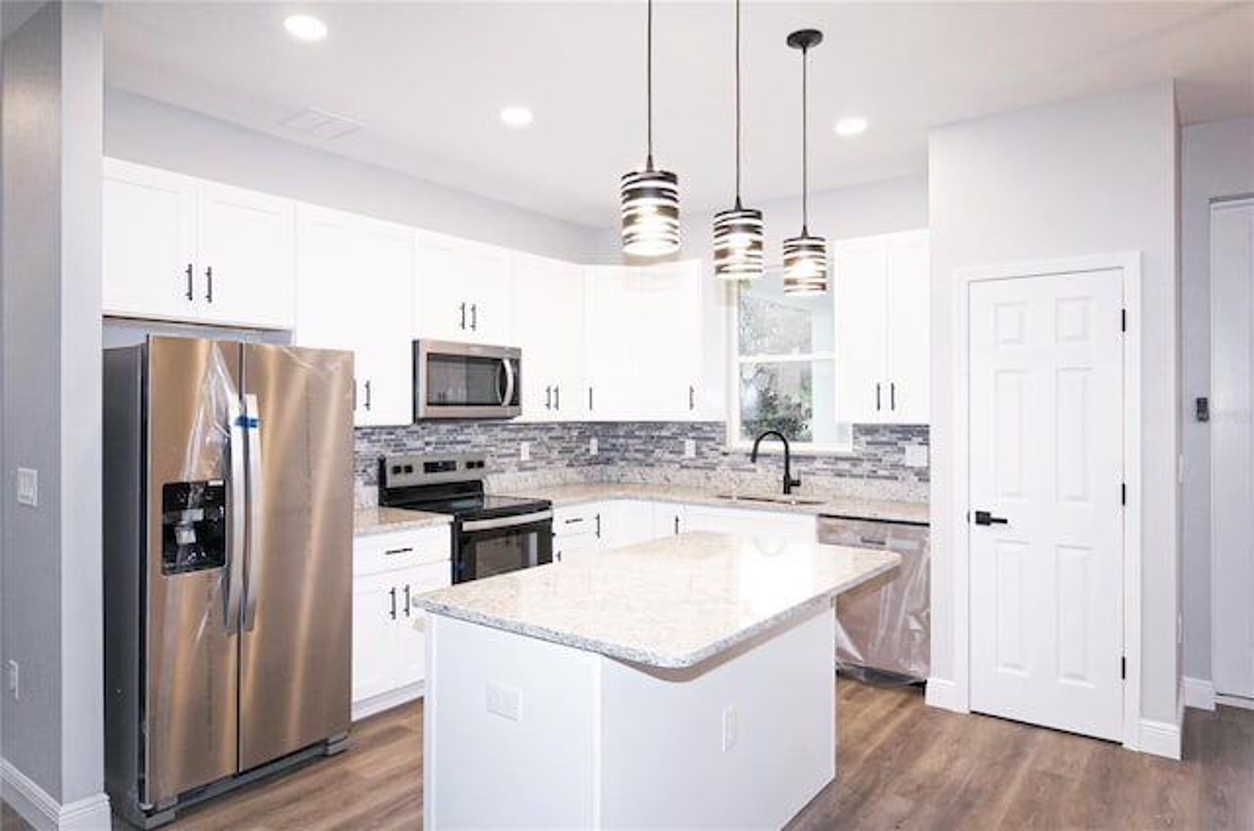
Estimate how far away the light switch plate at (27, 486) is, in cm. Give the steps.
Edge pixels: (27, 467), (27, 505)
Physical size ≈ 13.7 cm
Apparent size = 505 - 467 = 38 px
Focal length ≈ 770 px
Depth = focal length · physical size / apparent size = 770 · 13.7 / 38 = 277.6 cm
